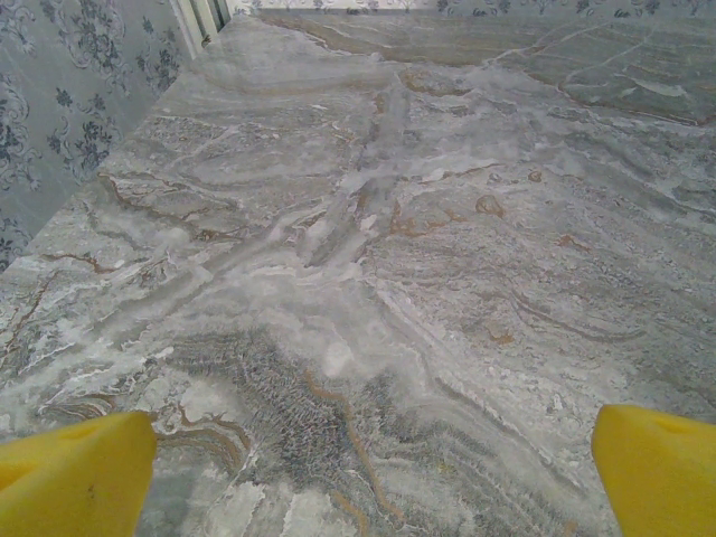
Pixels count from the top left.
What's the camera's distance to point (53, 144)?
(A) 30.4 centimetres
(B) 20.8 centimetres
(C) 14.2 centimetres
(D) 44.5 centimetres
A
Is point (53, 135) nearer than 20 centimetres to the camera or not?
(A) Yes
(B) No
B
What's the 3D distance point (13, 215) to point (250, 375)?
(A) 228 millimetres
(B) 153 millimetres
A
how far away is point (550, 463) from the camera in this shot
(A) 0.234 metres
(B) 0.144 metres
B
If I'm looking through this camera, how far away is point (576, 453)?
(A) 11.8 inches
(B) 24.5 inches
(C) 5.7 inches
C
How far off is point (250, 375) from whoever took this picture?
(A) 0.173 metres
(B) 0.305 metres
A
